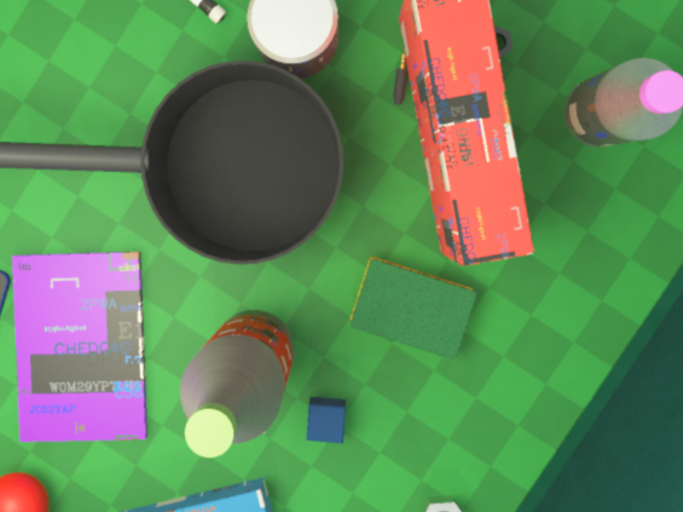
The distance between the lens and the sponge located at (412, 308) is 84 cm.
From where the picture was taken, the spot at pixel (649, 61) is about 73 cm away.
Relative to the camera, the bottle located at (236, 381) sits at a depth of 65 cm.
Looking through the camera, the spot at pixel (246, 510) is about 85 cm away.
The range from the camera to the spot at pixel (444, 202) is 76 cm.
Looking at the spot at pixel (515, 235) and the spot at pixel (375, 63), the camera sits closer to the spot at pixel (515, 235).
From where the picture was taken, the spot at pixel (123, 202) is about 87 cm away.
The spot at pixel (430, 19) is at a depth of 70 cm.
